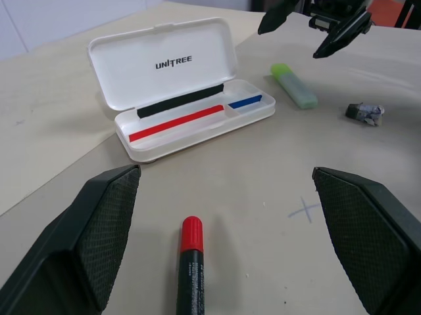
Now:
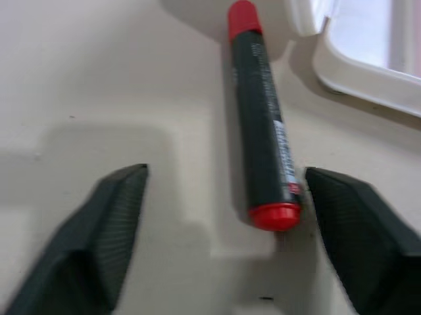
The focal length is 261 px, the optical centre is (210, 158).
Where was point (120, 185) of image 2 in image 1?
on the gripper
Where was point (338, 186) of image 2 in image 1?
on the gripper
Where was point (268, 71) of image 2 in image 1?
[200, 278]
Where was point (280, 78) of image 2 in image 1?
[216, 272]
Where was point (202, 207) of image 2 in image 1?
out of view
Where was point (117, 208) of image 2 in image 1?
on the gripper
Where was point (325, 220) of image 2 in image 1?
on the gripper
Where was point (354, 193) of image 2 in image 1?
on the gripper
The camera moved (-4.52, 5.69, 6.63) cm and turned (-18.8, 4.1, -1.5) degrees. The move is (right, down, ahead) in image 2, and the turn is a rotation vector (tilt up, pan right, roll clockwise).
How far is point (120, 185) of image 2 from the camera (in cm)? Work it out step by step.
In image 1: it moves with the camera, so can't triangulate
Estimated depth ≈ 7.6 cm
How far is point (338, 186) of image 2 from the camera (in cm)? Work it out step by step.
In image 1: it moves with the camera, so can't triangulate
Estimated depth ≈ 7.9 cm
